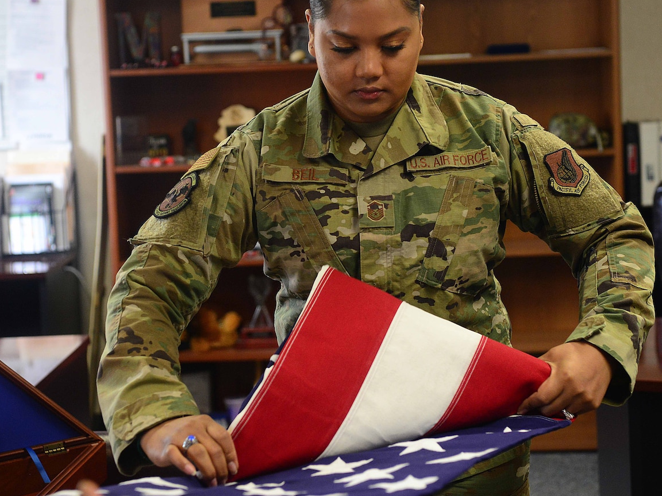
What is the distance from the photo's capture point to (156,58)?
11.3 ft

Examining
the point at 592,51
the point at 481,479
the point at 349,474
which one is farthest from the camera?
the point at 592,51

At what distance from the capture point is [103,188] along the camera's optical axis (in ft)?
11.9

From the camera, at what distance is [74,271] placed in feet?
12.0

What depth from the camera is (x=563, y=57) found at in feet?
10.5

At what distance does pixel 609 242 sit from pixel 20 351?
5.37ft

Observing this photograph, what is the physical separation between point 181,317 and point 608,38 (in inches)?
108

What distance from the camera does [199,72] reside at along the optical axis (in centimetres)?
326

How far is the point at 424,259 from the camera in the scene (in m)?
1.25

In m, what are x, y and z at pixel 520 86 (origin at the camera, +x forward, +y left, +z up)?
(3.55, -0.87, 0.74)

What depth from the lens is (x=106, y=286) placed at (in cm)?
376

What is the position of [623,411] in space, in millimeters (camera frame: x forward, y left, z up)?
(1828, -678, -380)

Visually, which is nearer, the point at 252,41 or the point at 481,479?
the point at 481,479

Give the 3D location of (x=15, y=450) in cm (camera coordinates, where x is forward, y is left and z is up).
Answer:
(110, 44, -28)

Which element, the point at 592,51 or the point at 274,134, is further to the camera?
the point at 592,51

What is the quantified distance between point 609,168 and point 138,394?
9.49ft

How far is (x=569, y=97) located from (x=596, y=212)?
98.5 inches

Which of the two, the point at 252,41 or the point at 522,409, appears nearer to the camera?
the point at 522,409

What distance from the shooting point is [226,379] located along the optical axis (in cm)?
378

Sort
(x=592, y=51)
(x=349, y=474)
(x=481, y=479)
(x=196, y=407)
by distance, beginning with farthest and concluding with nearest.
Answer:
(x=592, y=51) > (x=481, y=479) > (x=196, y=407) > (x=349, y=474)

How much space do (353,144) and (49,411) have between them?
627mm

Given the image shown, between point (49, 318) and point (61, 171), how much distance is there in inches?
29.8

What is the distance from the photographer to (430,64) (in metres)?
3.32
